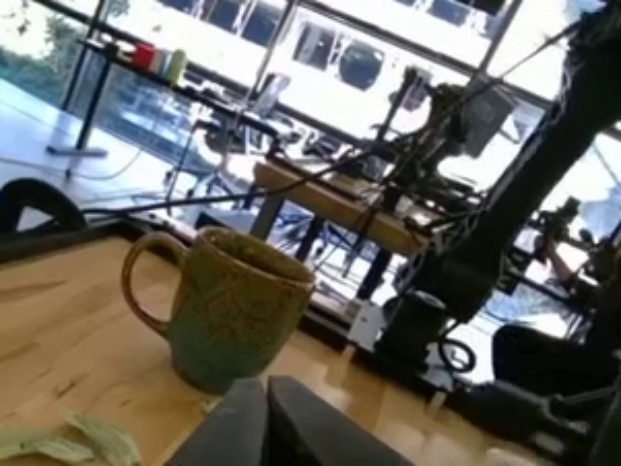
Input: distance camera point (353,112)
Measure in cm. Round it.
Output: Approximately 439 centimeters
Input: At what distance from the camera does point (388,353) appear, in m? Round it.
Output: Approximately 0.77 meters
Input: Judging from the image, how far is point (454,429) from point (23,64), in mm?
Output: Approximately 4573 millimeters
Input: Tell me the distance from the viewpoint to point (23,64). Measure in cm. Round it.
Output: Approximately 450 centimeters
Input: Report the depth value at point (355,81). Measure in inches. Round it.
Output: Approximately 172 inches
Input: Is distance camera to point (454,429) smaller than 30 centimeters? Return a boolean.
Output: False
